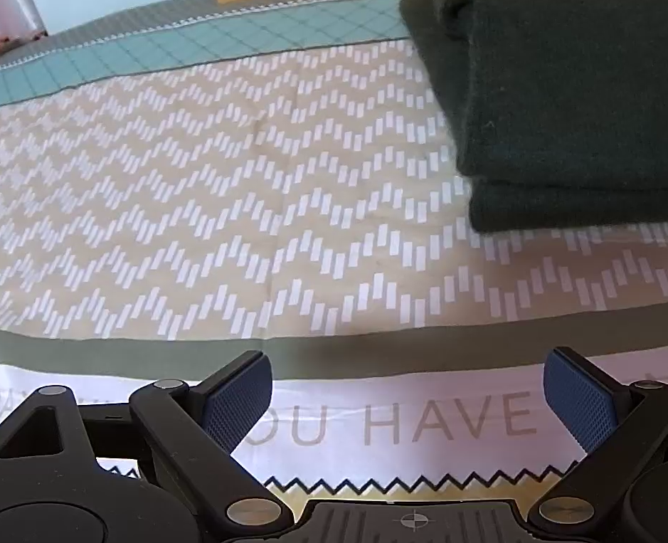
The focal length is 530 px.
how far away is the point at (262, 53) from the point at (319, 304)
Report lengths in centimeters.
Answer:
26.5 centimeters
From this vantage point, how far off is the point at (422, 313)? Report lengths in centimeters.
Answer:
23.9 centimeters
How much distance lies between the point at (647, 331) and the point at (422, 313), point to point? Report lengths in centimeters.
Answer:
10.4 centimeters
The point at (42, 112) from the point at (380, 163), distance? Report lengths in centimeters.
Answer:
36.1 centimeters
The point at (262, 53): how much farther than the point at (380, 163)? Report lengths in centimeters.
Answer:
11.2 centimeters
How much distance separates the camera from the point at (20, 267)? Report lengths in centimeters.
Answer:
32.0 centimeters
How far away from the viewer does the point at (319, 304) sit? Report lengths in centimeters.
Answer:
25.4 centimeters
